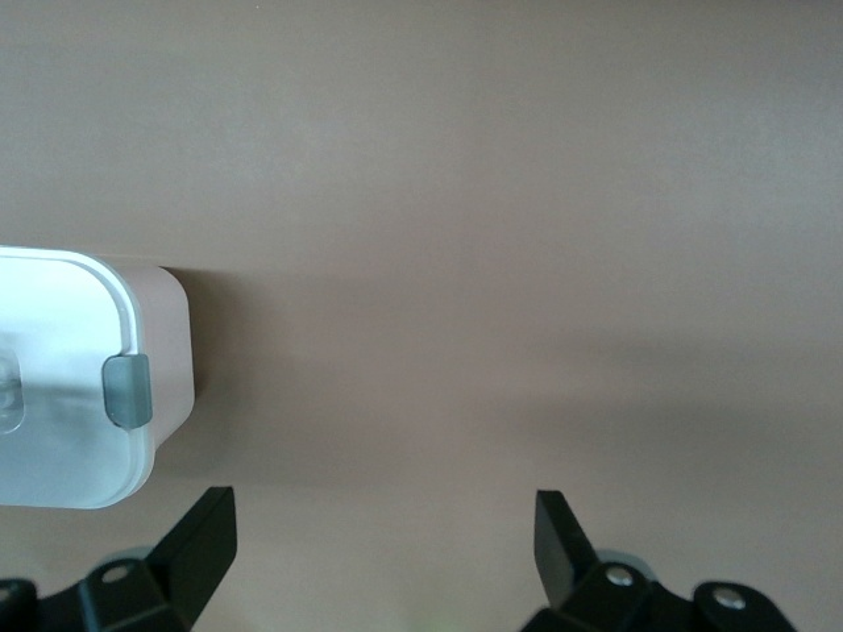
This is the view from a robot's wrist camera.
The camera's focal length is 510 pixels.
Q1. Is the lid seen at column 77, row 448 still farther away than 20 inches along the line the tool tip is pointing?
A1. No.

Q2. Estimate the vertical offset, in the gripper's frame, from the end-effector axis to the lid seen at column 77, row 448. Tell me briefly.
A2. Move the gripper 3.5 inches down.

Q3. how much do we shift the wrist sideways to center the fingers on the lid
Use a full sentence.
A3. The left-right offset of the lid with respect to the end effector is 11.7 inches to the left.

